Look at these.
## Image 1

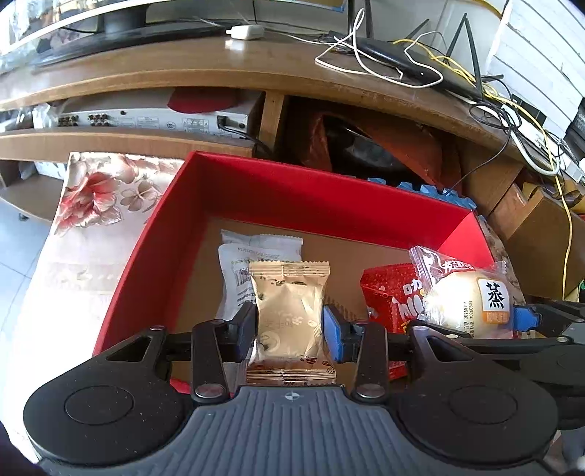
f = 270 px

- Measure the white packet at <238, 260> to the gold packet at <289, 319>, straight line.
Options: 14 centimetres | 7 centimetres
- 7 centimetres
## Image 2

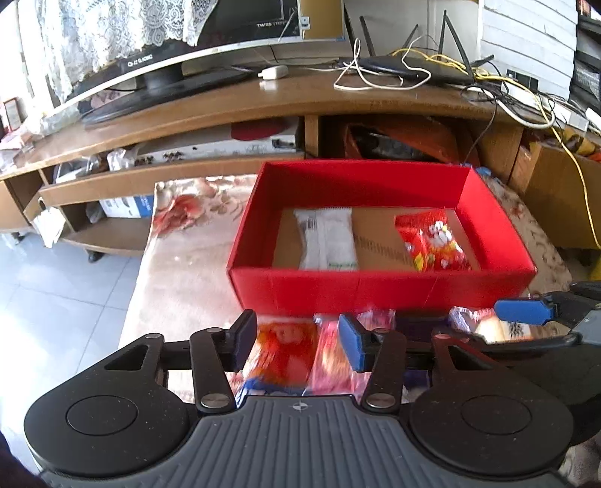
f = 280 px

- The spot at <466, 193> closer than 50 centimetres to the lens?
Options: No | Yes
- Yes
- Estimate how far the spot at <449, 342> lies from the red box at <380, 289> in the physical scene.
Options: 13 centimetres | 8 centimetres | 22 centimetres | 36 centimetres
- 13 centimetres
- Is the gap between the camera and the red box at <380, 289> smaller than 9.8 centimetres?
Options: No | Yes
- No
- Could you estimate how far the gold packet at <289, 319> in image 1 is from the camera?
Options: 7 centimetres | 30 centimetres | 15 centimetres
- 15 centimetres
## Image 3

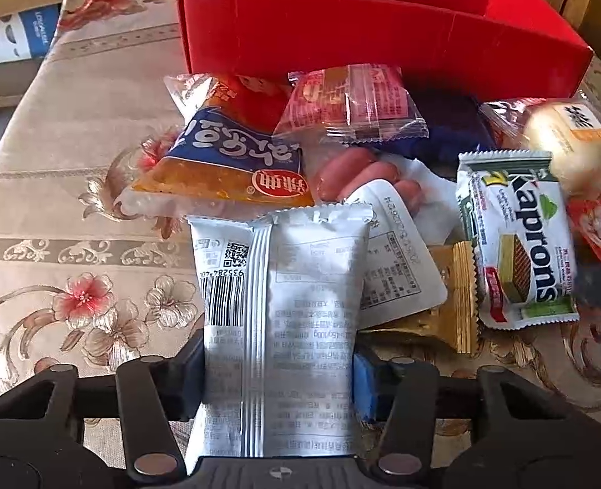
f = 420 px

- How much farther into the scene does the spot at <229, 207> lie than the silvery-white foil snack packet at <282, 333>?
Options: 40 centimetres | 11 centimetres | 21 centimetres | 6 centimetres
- 6 centimetres
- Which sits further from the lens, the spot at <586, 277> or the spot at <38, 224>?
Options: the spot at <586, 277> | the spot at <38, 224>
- the spot at <38, 224>
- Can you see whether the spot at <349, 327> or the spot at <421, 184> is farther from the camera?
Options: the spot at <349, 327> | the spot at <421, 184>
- the spot at <421, 184>
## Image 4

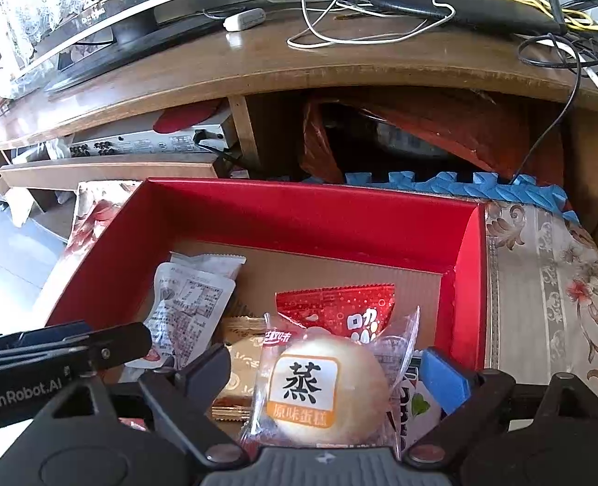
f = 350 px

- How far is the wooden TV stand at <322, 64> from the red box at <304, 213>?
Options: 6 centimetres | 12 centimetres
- 12 centimetres
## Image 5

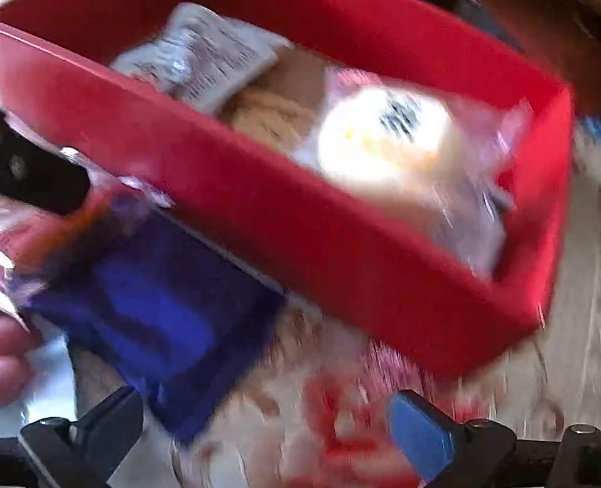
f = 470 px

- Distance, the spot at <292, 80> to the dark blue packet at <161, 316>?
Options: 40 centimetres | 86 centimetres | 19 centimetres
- 19 centimetres
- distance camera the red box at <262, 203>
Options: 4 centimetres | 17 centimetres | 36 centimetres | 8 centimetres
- 17 centimetres
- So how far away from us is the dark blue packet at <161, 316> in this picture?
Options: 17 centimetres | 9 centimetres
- 17 centimetres
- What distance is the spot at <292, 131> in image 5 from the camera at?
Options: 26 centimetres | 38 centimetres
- 26 centimetres
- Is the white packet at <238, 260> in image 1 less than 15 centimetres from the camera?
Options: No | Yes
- No
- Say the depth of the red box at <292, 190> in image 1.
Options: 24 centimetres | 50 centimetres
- 24 centimetres
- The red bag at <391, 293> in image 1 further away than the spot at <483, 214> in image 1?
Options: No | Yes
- No
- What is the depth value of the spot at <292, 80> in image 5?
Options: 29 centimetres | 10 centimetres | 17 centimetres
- 29 centimetres
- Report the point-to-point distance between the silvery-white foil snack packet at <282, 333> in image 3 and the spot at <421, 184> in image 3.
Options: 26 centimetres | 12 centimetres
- 12 centimetres
